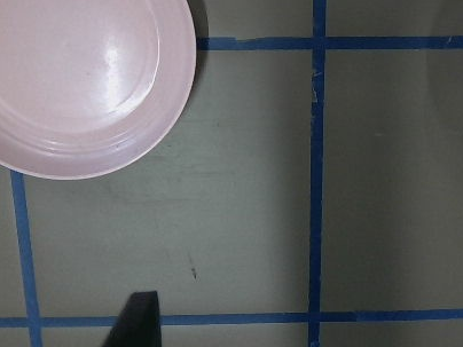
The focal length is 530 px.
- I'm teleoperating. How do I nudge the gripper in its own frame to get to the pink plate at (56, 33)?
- 0.180 meters to the left, 0.088 meters up and 0.250 meters forward
